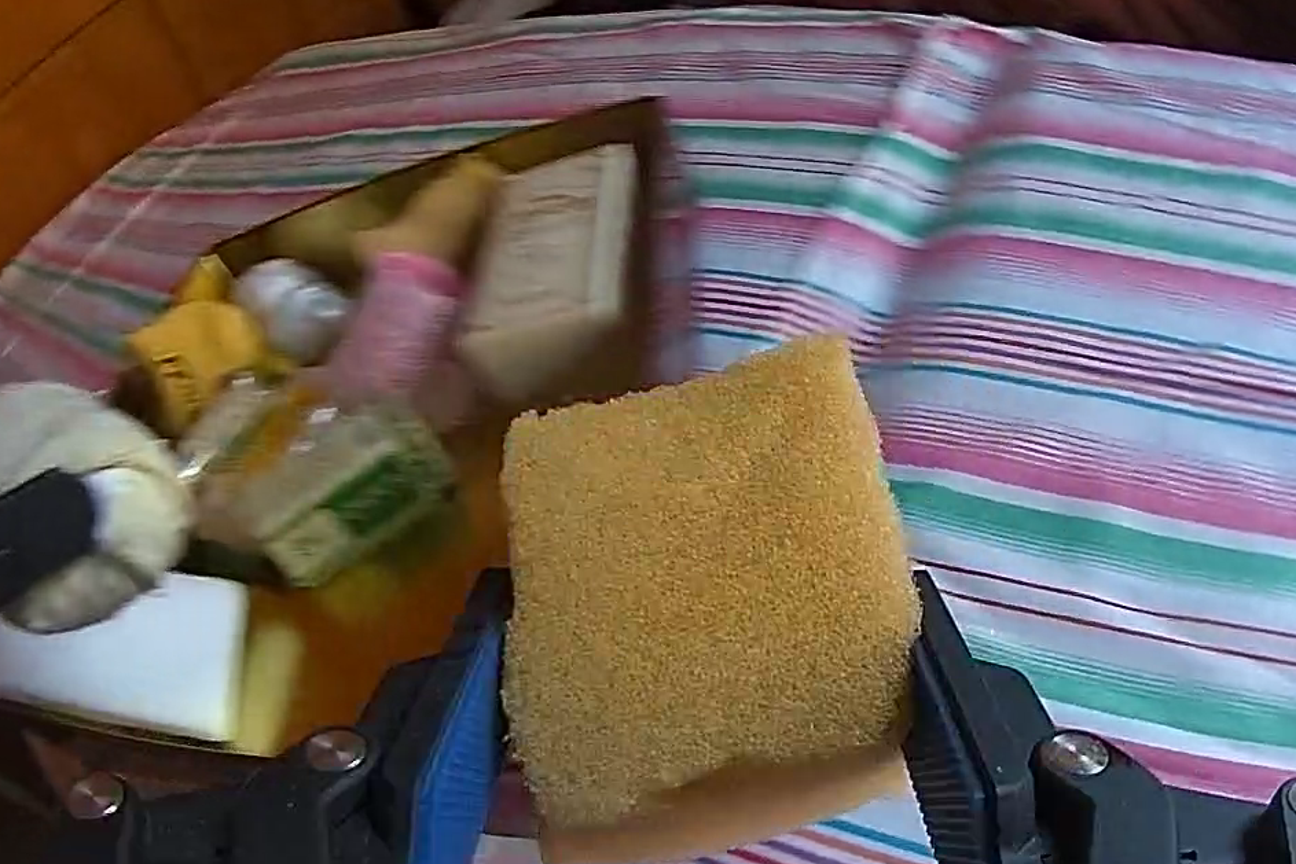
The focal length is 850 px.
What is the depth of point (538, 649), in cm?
9.8
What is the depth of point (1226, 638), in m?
0.19
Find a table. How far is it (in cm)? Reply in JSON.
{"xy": [1256, 366], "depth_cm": 24.0}
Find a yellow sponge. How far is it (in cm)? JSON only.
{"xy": [705, 569], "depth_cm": 10.4}
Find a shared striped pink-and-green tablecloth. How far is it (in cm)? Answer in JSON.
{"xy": [1256, 254], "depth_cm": 27.1}
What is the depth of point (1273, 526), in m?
0.20
